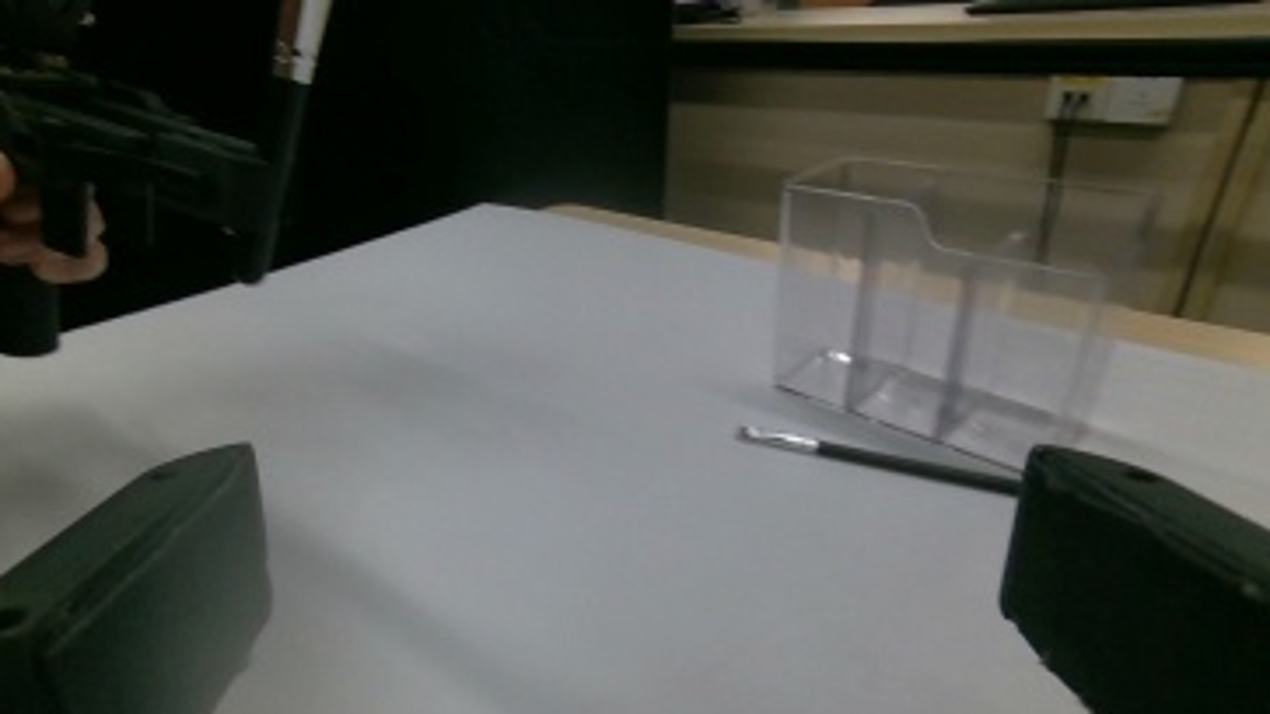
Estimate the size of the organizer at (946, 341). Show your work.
Physical span ≈ 12.7 cm
Opposite edges: (779, 292), (1105, 332)
Apparent span = √((1105 − 779)² + (332 − 292)²) = 328 px
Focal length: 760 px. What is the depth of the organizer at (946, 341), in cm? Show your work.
Depth = focal length × physical span ÷ apparent span = 760 × 12.7 ÷ 328 = 29.4 cm
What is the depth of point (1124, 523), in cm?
7.1
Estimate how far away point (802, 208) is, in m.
0.326
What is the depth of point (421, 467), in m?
0.339
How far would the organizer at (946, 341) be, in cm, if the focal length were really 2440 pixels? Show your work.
Depth = focal length × physical span ÷ apparent span = 2440 × 12.7 ÷ 328 = 94.5 cm
